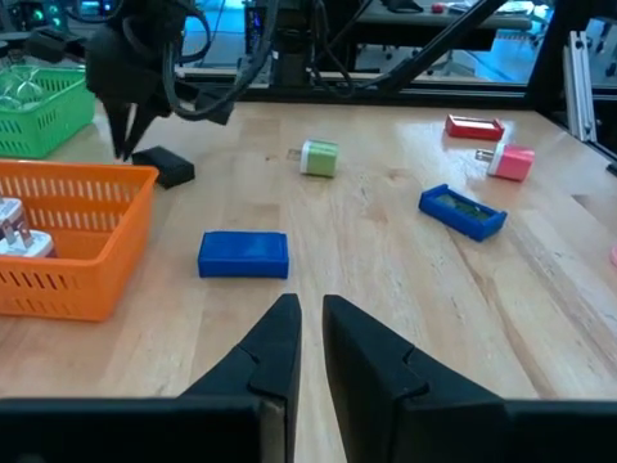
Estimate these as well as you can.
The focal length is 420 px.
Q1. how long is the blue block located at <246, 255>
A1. 6.0 centimeters

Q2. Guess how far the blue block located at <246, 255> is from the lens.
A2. 28.5 centimeters

